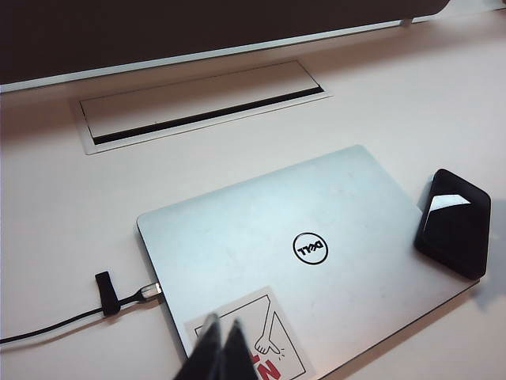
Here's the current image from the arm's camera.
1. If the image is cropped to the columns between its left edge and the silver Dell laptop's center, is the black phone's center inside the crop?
no
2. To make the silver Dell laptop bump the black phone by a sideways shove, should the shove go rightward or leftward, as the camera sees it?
rightward
